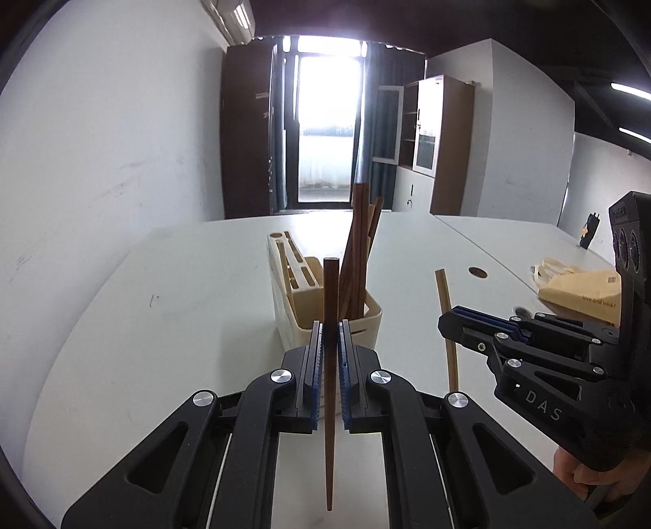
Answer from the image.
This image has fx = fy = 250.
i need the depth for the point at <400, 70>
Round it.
88 in.

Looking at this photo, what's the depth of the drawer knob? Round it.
Not in this picture.

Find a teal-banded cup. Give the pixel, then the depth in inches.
Not in view.

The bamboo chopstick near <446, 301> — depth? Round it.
6 in.

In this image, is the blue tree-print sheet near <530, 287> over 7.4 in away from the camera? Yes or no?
Not in frame.

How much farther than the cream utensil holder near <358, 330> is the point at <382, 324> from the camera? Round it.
9 in.

